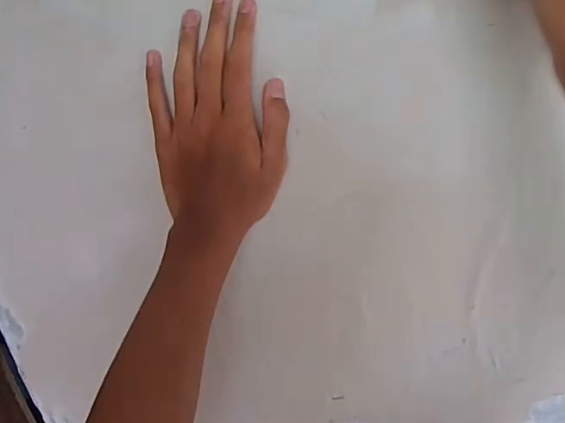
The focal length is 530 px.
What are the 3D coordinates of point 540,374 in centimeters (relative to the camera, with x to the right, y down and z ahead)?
(24.6, 16.2, 45.4)

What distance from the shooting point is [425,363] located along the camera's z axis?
0.457 meters

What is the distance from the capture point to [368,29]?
360mm

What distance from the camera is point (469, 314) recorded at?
43.5 cm

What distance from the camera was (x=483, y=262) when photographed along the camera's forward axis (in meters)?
0.416

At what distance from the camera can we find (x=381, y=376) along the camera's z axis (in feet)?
1.532

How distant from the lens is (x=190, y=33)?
0.360 meters

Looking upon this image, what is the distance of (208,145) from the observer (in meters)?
0.370

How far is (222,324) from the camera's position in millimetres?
463

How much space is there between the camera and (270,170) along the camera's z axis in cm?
37.7

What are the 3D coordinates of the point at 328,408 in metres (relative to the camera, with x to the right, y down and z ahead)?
(0.039, 0.190, 0.487)

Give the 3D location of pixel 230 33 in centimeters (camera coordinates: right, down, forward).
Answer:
(-4.0, -12.3, 35.5)
